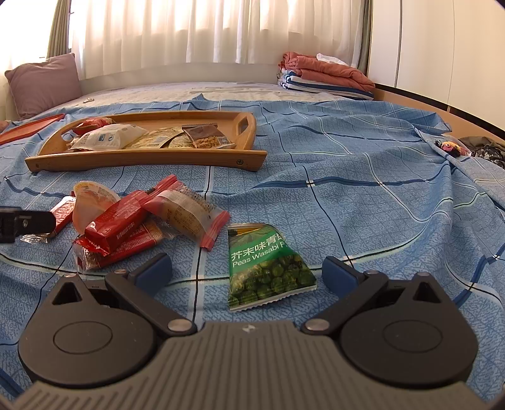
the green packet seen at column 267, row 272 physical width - 47 millimeters
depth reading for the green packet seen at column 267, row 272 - 128 millimeters
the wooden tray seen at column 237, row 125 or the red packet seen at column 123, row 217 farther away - The wooden tray
